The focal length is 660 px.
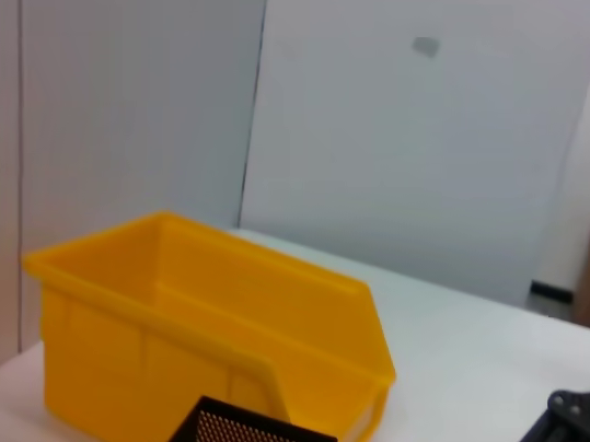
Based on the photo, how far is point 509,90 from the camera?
81.7 centimetres

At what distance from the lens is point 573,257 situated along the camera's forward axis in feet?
8.922

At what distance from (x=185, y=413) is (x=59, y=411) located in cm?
11.7

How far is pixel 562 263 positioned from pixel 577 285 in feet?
0.401

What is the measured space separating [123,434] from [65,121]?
242 millimetres

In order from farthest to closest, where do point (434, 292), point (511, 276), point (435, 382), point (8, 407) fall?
point (511, 276) > point (434, 292) > point (435, 382) > point (8, 407)

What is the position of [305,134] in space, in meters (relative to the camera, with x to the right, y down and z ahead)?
(0.014, -0.112, 0.859)

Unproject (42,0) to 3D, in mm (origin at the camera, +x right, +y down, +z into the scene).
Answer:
(-175, -153, 469)

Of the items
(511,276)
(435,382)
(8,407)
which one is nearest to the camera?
(8,407)

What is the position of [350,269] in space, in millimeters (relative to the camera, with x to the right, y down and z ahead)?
(69, 60, 815)

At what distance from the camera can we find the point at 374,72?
0.827 metres

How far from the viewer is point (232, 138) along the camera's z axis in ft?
2.697

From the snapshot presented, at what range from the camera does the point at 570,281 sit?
2771 millimetres

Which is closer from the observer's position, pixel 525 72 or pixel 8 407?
pixel 8 407

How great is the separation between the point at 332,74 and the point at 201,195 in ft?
0.733

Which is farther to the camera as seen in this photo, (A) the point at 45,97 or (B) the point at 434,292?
(B) the point at 434,292

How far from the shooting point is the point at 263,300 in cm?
50.2

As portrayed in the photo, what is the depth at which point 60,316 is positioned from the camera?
42.8 centimetres

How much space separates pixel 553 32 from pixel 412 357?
430 millimetres

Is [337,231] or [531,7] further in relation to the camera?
[337,231]

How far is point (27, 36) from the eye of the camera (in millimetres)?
465

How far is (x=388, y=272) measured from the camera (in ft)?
2.696

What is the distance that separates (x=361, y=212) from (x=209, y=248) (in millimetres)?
400
